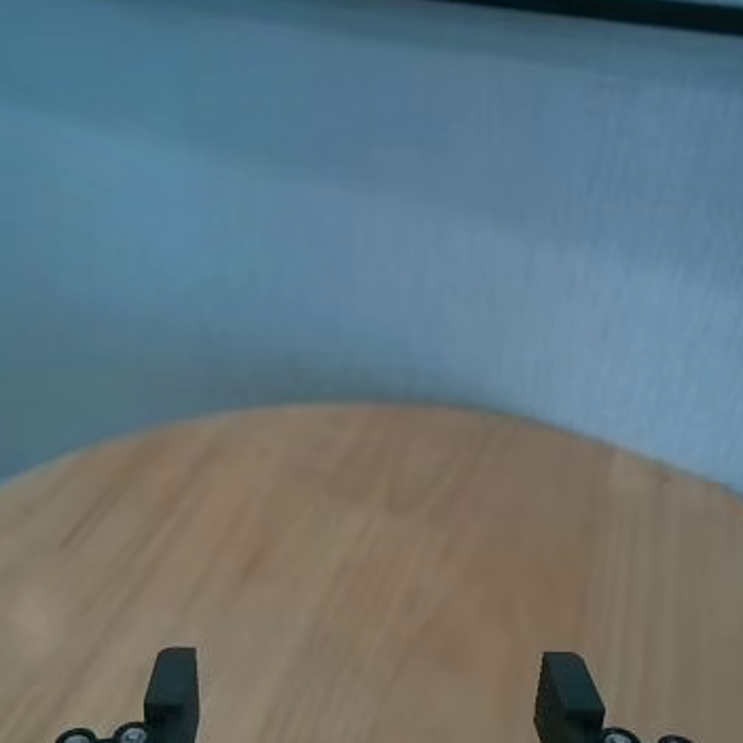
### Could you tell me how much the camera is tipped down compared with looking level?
About 32°.

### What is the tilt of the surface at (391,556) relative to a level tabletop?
About 0°.

